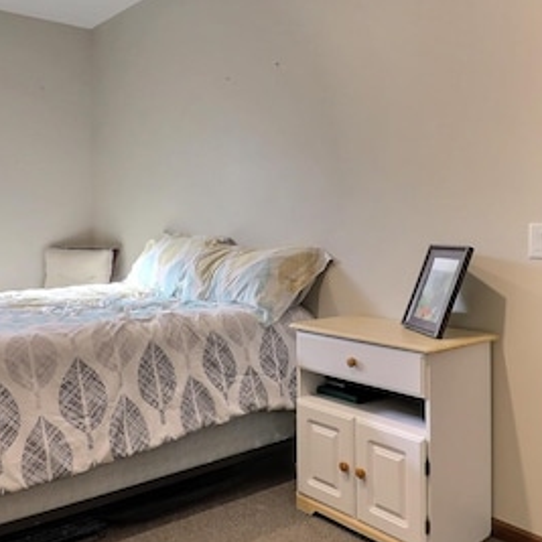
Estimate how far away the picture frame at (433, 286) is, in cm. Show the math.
Endpoints: (452, 245), (420, 334)
Physical size: about 35.0 cm
Size in the image = sqrt((452 - 420)^2 + (334 - 245)^2) = 95 px
Focal length: about 610 px
Depth = focal length * physical size / size in the image = 610 * 35.0 / 95 = 224.7 cm
